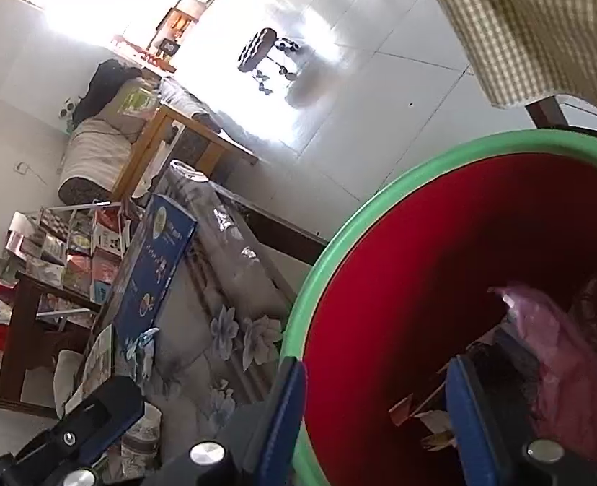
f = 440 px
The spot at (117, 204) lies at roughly 212.0 cm from the camera.
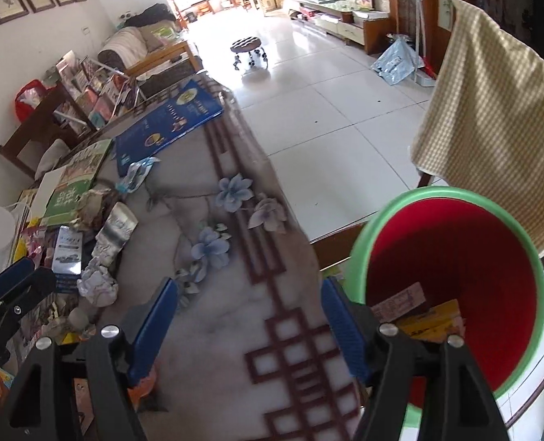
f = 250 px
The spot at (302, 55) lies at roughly 206.7 cm from the camera.
